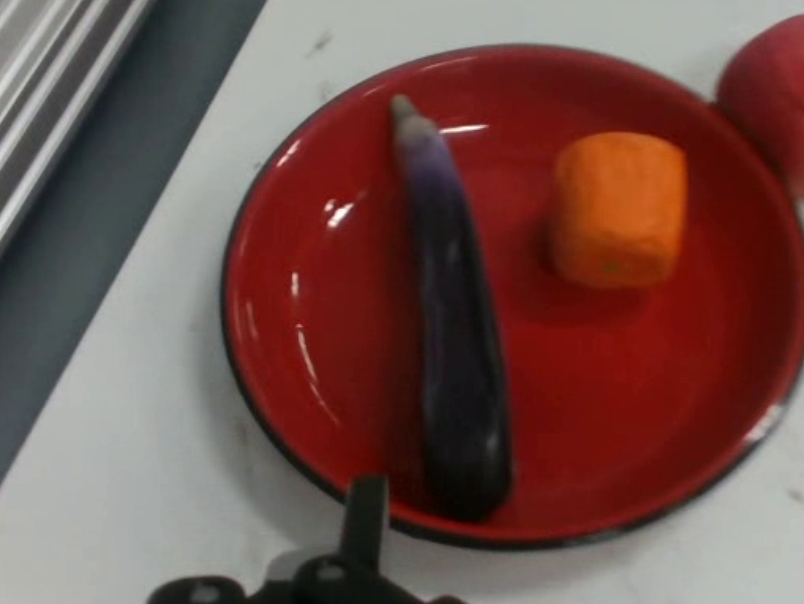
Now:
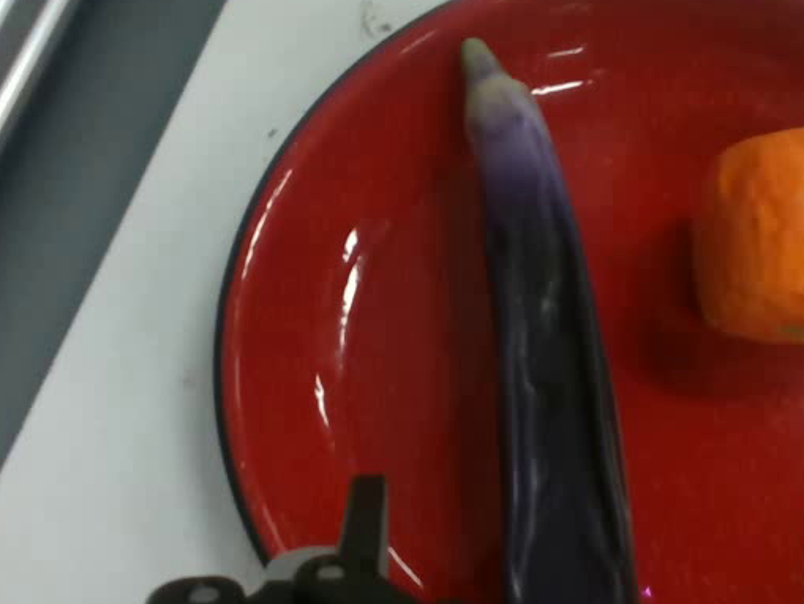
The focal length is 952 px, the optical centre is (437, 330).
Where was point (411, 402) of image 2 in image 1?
[355, 332]
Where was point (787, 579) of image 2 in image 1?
[612, 434]
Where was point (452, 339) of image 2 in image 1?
[384, 291]
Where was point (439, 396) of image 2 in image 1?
[375, 327]
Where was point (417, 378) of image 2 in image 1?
[360, 317]
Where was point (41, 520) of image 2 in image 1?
[80, 422]
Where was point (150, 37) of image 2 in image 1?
[165, 107]
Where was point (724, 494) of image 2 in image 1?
[570, 383]
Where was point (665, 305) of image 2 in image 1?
[531, 268]
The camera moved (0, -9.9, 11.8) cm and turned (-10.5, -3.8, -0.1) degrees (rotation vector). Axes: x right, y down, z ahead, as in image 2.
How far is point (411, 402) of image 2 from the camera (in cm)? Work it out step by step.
In image 1: (355, 332)
Lens distortion: small
Corrected for the turn = (355, 332) rotated by (10.5, 3.8, 0.1) degrees = (418, 156)
Shift in y = 156 - 402 = -246 px
Pixels from centre = 156 - 330 = -174 px
Depth = (focal length × move down - pixels from centre × move ahead) / shift = (952 × (-9.9) - (-174) × 11.8) / (-246) = (-9424.8 - (-2053.2)) / (-246) = -7371.6 / (-246) = 30.0 cm
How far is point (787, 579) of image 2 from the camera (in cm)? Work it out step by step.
In image 1: (612, 434)
Lens distortion: small
Corrected for the turn = (612, 434) rotated by (10.5, 3.8, 0.1) degrees = (678, 260)
Shift in y = 260 - 579 = -319 px
Pixels from centre = 260 - 330 = -70 px
Depth = (focal length × move down - pixels from centre × move ahead) / shift = (952 × (-9.9) - (-70) × 11.8) / (-319) = (-9424.8 - (-826)) / (-319) = -8598.8 / (-319) = 27.0 cm
